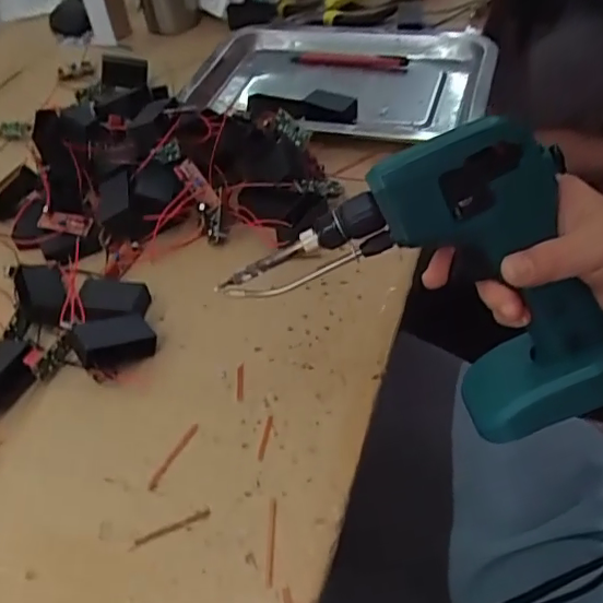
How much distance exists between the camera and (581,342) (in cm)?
35.8

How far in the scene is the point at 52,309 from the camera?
1.456 ft

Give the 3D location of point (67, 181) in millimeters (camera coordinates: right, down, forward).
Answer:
(-219, -112, 570)

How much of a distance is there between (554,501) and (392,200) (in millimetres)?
339

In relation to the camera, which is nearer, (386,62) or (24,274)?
(24,274)

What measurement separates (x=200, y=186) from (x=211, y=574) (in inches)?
11.62

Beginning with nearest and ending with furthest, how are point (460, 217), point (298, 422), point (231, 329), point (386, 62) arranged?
point (460, 217)
point (298, 422)
point (231, 329)
point (386, 62)

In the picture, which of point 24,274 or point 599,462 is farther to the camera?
point 599,462

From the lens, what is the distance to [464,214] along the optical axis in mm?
329

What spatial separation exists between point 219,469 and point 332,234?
155 millimetres

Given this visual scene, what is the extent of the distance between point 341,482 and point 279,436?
48 mm

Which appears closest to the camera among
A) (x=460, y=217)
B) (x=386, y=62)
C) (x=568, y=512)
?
(x=460, y=217)

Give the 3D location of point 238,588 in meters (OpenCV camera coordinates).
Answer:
(-0.032, 0.148, 0.316)

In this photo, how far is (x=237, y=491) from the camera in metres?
0.35

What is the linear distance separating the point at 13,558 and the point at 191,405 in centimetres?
12.9

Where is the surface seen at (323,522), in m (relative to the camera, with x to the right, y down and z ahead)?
(0.012, 0.122, 0.336)

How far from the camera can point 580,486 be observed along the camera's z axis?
50.8 cm

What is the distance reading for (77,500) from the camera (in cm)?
36.0

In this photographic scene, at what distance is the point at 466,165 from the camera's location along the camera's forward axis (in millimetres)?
311

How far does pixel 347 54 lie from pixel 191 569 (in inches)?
22.65

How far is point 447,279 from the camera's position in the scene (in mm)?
350

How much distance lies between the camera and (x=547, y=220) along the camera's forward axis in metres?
0.33

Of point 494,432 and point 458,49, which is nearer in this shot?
point 494,432
